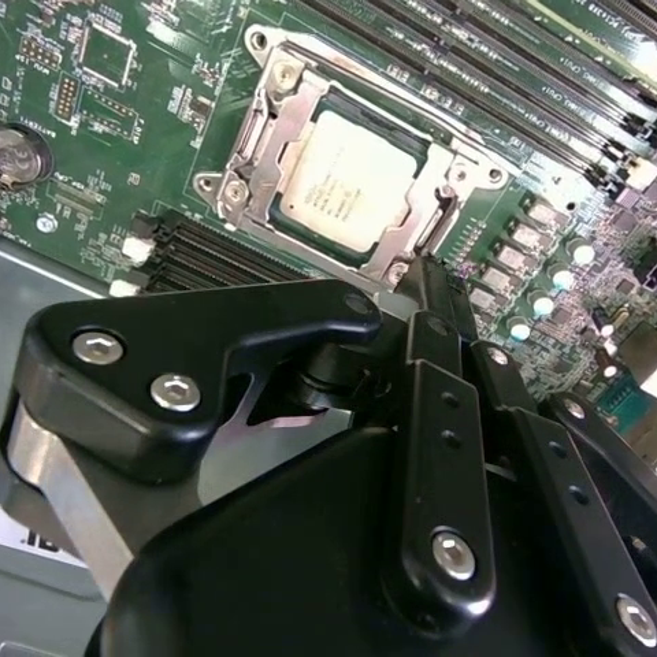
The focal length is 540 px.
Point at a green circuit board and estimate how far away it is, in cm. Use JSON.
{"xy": [137, 89], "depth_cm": 19.0}
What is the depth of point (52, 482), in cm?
7.2
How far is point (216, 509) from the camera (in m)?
0.065
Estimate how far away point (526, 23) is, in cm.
17.4
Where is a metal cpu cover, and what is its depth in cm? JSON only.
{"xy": [304, 163], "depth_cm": 19.3}
